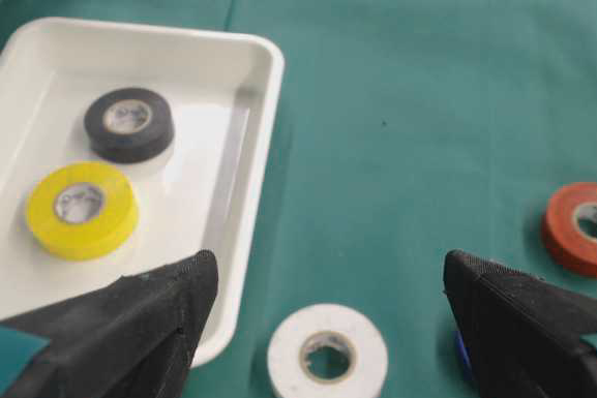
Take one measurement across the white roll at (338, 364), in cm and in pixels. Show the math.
Physical size ≈ 7.5 cm
Edges: (268, 364), (387, 364)
Size in pixels = 387 − 268 = 119 px
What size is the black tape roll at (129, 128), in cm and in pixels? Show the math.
Physical size ≈ 6.4 cm
Edges: (87, 134), (170, 116)
Size in pixels = √((170 − 87)² + (134 − 116)²) = 85 px
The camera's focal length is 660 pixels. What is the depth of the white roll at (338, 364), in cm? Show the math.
Distance from the camera = focal length × physical size ÷ size in pixels = 660 × 7.5 ÷ 119 = 41.6 cm
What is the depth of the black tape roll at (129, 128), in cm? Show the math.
Distance from the camera = focal length × physical size ÷ size in pixels = 660 × 6.4 ÷ 85 = 49.7 cm
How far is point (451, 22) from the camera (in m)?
0.621
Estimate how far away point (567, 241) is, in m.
0.470
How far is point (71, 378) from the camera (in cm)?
9.5
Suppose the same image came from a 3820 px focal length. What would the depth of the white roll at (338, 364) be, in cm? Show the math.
Distance from the camera = focal length × physical size ÷ size in pixels = 3820 × 7.5 ÷ 119 = 240.8 cm
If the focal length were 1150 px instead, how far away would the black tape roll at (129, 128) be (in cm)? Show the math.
Distance from the camera = focal length × physical size ÷ size in pixels = 1150 × 6.4 ÷ 85 = 86.6 cm
